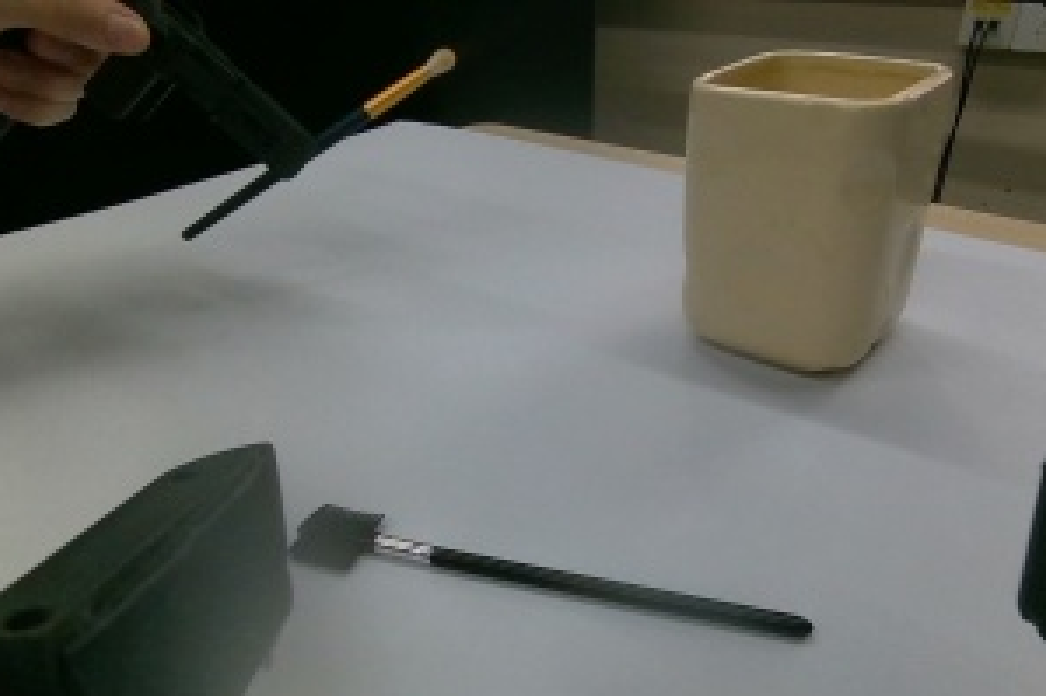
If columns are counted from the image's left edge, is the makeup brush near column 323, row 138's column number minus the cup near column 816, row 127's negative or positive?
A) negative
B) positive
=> A
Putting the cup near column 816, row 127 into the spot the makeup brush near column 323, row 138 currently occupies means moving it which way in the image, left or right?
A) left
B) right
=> A
